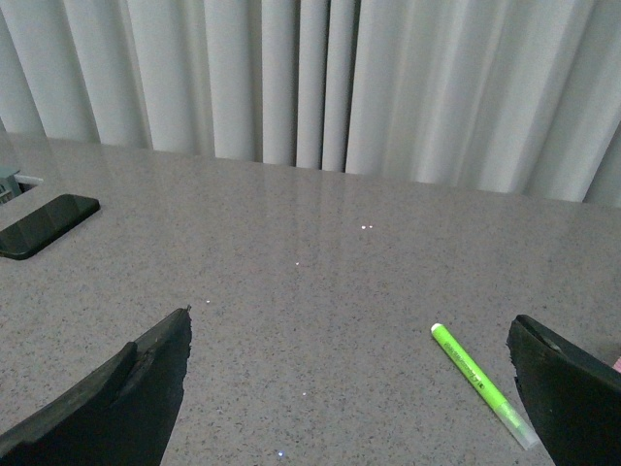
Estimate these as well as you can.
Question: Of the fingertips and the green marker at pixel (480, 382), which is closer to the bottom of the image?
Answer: The green marker at pixel (480, 382)

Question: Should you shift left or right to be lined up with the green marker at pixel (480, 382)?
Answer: Right

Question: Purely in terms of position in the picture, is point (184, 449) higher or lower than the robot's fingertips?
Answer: Lower

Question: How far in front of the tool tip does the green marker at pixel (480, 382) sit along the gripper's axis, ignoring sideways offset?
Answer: 0.156 metres

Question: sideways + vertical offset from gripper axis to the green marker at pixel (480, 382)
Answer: 0.144 metres right and 0.215 metres down

